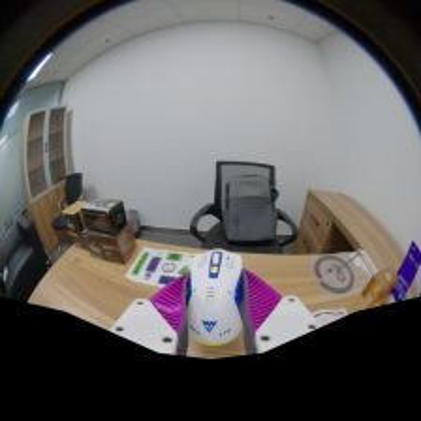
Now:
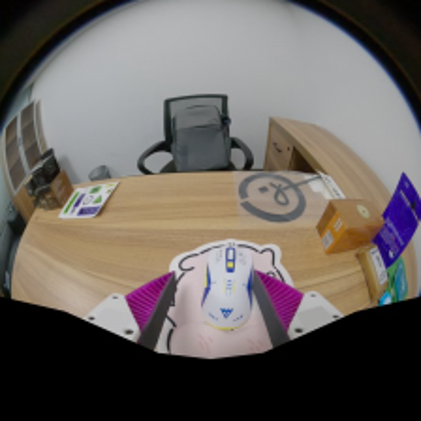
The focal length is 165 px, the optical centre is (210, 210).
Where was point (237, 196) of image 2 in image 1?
[315, 277]
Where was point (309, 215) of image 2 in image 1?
[357, 285]
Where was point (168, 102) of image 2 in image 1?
[219, 164]
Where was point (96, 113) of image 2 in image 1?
[136, 154]
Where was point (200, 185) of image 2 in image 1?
[286, 267]
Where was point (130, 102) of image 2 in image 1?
[174, 153]
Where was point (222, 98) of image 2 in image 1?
[270, 168]
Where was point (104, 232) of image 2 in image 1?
hidden
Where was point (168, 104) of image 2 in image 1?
[219, 166]
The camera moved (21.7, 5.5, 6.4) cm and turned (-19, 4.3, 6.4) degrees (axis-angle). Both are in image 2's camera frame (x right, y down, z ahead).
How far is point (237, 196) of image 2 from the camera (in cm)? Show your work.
Same point in image 1: (315, 277)
Lens distortion: too large to triangulate
Depth: about 35.2 cm
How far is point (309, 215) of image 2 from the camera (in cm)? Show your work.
Same point in image 1: (357, 285)
Lens distortion: too large to triangulate
Depth: about 30.0 cm
